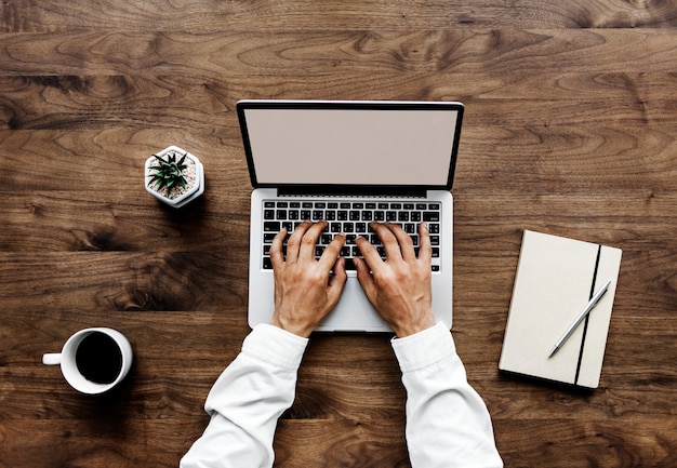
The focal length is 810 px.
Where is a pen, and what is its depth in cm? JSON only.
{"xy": [580, 318], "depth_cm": 121.3}
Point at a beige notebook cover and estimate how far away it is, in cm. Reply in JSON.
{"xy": [558, 307], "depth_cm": 122.1}
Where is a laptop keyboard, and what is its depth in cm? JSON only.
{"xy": [352, 223], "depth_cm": 123.3}
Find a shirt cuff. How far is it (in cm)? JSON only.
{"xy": [275, 346], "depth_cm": 118.3}
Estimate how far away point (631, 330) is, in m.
1.230
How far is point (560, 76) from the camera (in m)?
1.279
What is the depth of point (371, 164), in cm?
119.1
